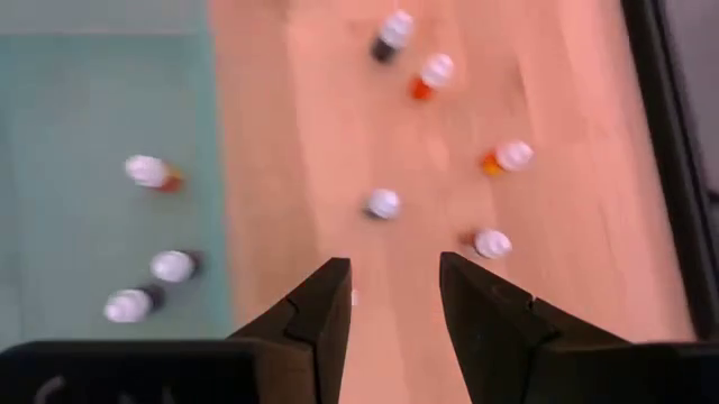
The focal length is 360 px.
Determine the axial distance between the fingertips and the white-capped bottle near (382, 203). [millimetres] 116
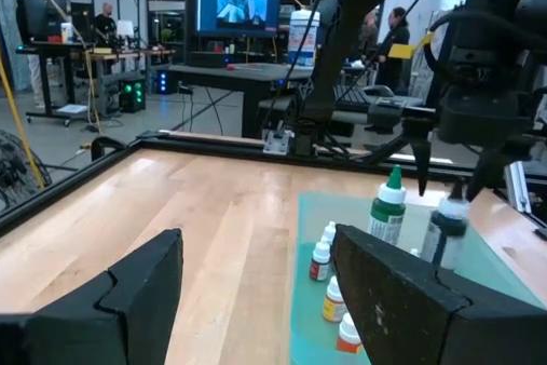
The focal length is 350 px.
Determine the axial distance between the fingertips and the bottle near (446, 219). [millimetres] 220
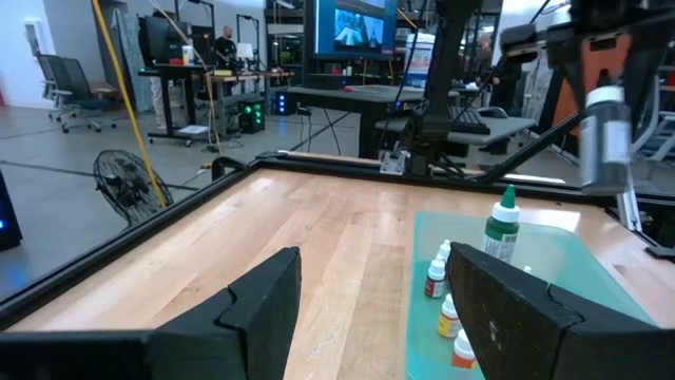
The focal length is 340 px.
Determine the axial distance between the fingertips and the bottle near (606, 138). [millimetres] 209
